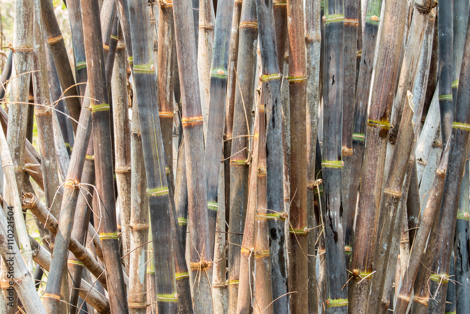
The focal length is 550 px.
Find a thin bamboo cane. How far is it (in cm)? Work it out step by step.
Pixel: (122, 147)
Edge pixels: (118, 44), (128, 271)
Apparent size = √((128 − 118)² + (271 − 44)²) = 227 px
Real size ≈ 70.0 cm
Depth = focal length × real size / apparent size = 550 × 70.0 / 227 = 169.6 cm
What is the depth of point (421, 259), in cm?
176.4
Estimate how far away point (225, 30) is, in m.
1.481
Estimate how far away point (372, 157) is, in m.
1.587
